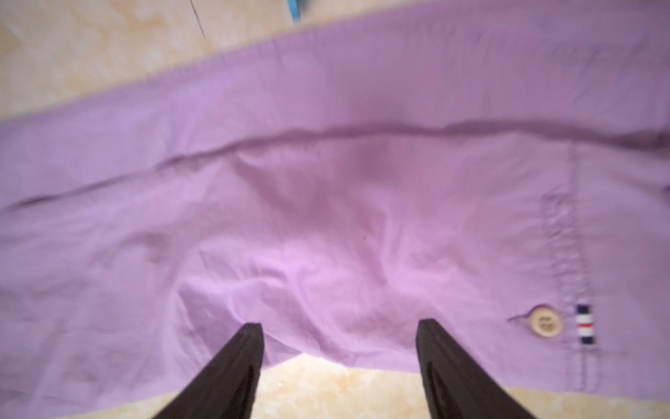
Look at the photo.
State the gripper-frame displacement from the fingertips to the puckered lilac cloth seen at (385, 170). Answer in inches. Round it.
=> right: 1, up: 1, forward: 4
